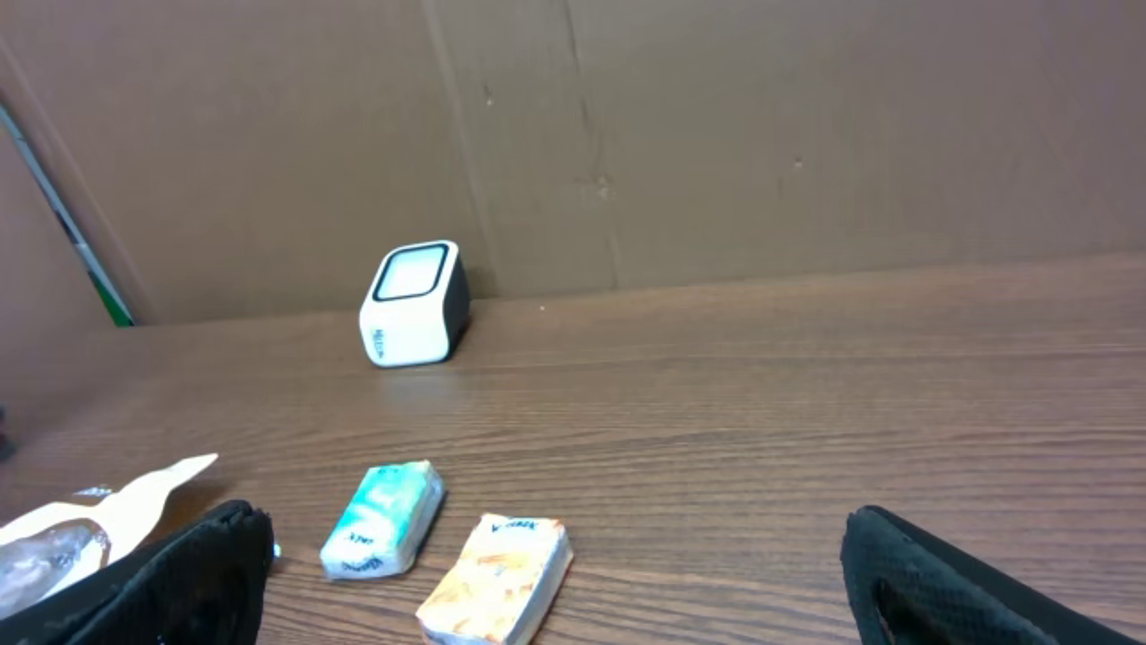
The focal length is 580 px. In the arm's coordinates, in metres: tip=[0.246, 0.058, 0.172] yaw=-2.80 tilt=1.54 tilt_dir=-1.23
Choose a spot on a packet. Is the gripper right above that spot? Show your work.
Packet: pixel (487, 602)
Spot straight below the gripper: below the image
Offset right in the image: about -0.072 m
Offset up in the image: about 0.120 m
Image right, in the arm's axes = (cos(yaw), sin(yaw)) = (cos(-2.80), sin(-2.80)) = (-0.942, -0.335)
Image up, in the arm's axes = (-sin(yaw), cos(yaw)) = (0.335, -0.942)
Move = offset right * image right + offset up * image up = -0.072 * (-0.942, -0.335) + 0.120 * (0.335, -0.942) = (0.108, -0.089) m
Target = tip + move = (0.246, 0.058) + (0.108, -0.089) = (0.354, -0.031) m
Distance to move = sqrt(0.108^2 + (-0.089)^2) = 0.140 m
Lined up (within 0.02 m)? 0.140 >= 0.02, so no
